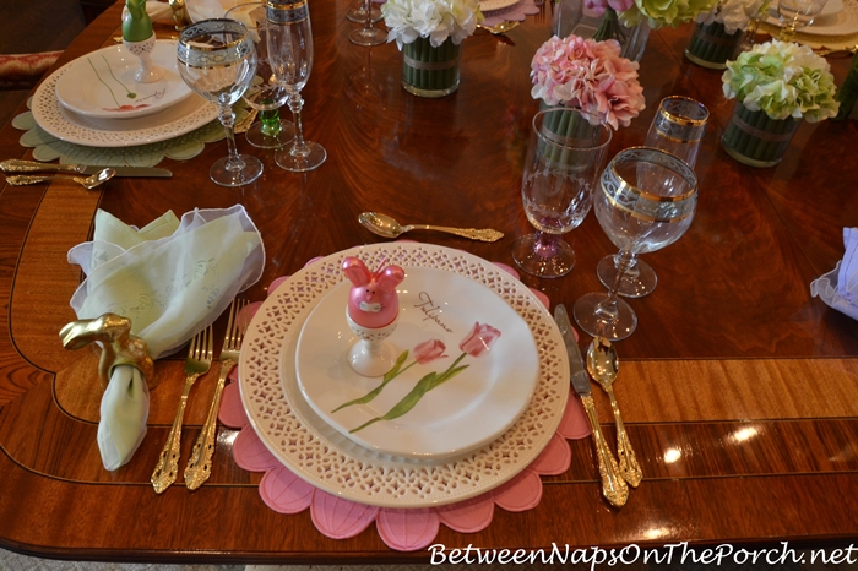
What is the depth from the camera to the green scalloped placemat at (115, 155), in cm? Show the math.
Edges: (19, 139), (241, 132)
Real size across the view ≈ 32.7 cm
Size in the image = sqrt((241 - 19)^2 + (139 - 132)^2) = 222 px
Focal length ≈ 600 px
Depth = focal length * real size / size in the image = 600 * 32.7 / 222 = 88.4 cm
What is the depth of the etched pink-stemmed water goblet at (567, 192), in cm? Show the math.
Edges: (577, 108), (528, 274)
Real size across the view ≈ 21.9 cm
Size in the image = sqrt((577 - 528)^2 + (274 - 108)^2) = 173 px
Depth = focal length * real size / size in the image = 600 * 21.9 / 173 = 76.0 cm
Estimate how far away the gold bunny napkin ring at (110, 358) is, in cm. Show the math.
Edges: (81, 319), (149, 389)
Real size across the view ≈ 9.3 cm
Size in the image = sqrt((149 - 81)^2 + (389 - 319)^2) = 98 px
Depth = focal length * real size / size in the image = 600 * 9.3 / 98 = 56.9 cm
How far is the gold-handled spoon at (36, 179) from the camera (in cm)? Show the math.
Edges: (6, 183), (115, 175)
Real size across the view ≈ 14.7 cm
Size in the image = sqrt((115 - 6)^2 + (183 - 175)^2) = 109 px
Depth = focal length * real size / size in the image = 600 * 14.7 / 109 = 80.9 cm
